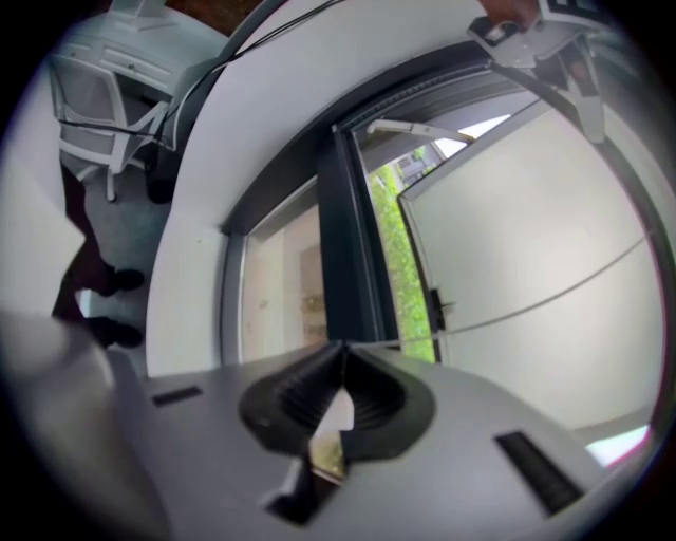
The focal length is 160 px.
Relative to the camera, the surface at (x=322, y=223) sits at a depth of 10.6 inches.
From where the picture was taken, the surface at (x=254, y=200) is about 20.3 inches away.
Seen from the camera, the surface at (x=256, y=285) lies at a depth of 28.1 inches.
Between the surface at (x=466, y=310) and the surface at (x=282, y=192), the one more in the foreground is the surface at (x=466, y=310).
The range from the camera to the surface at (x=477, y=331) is 12.4 inches.
